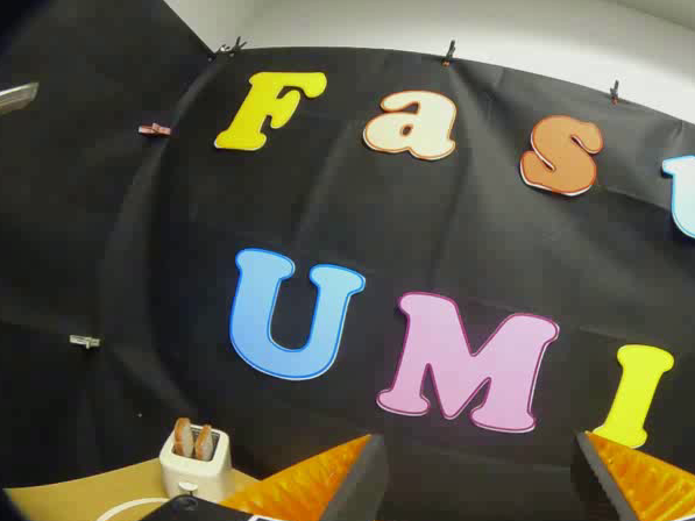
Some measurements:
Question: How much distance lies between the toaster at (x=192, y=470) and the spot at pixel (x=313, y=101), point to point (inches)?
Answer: 40.6 in

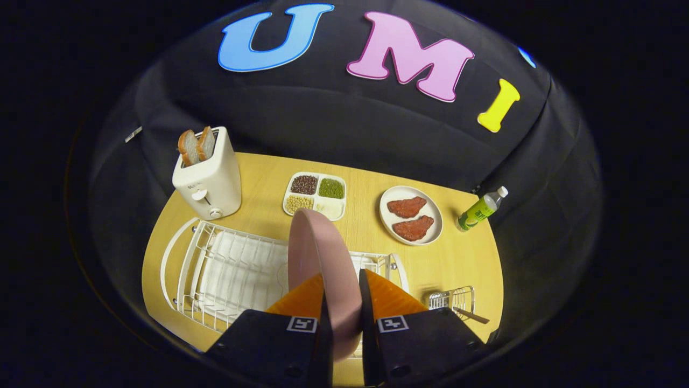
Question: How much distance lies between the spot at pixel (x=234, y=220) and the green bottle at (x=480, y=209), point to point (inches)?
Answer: 25.4 in

